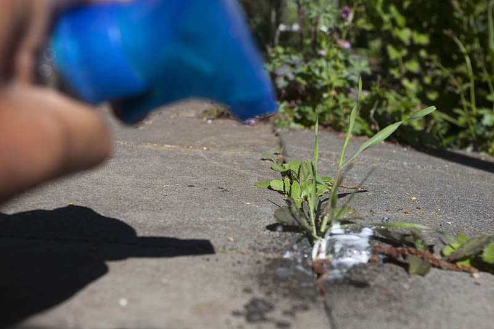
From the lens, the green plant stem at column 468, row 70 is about 129.1 centimetres away.
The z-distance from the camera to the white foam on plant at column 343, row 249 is 61.9 centimetres.
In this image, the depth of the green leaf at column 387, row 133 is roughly 64.8 centimetres.
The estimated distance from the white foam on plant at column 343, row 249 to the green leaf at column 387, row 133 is 9.7 centimetres.
